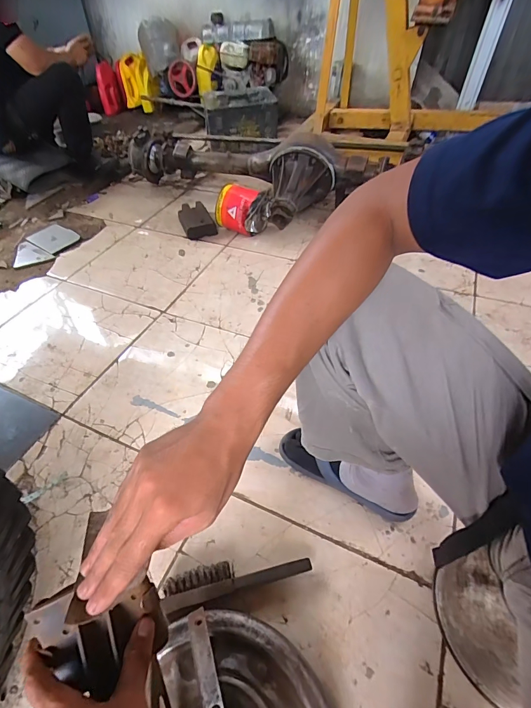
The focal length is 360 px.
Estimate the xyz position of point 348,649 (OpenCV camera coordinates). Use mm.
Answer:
(115, 423, 520)

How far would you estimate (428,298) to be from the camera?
0.372 m

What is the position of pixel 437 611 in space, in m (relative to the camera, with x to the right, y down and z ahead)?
(0.252, 0.383, 0.552)

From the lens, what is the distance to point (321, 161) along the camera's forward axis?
4.390 ft

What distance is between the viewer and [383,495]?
59.6 centimetres

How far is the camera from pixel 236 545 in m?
0.610

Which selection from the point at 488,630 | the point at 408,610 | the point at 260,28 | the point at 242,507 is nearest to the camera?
the point at 488,630

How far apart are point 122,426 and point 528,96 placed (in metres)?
2.750

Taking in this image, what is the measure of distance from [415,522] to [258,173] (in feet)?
4.509

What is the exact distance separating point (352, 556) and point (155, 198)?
1.609 meters

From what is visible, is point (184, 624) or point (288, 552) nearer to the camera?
point (184, 624)

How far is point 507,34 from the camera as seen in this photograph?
1832 mm

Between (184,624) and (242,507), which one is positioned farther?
(242,507)

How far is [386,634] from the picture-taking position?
531mm

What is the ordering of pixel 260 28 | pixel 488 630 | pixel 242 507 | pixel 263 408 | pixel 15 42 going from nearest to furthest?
1. pixel 263 408
2. pixel 488 630
3. pixel 242 507
4. pixel 15 42
5. pixel 260 28

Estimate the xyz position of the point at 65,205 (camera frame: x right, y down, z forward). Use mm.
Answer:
(-907, -664, 1547)

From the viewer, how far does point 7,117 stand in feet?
4.439

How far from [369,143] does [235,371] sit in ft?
5.174

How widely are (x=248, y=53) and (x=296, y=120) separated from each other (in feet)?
1.952

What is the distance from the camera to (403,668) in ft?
1.659

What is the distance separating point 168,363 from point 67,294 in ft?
1.578

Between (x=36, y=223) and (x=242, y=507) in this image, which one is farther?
(x=36, y=223)

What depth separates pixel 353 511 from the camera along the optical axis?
659mm
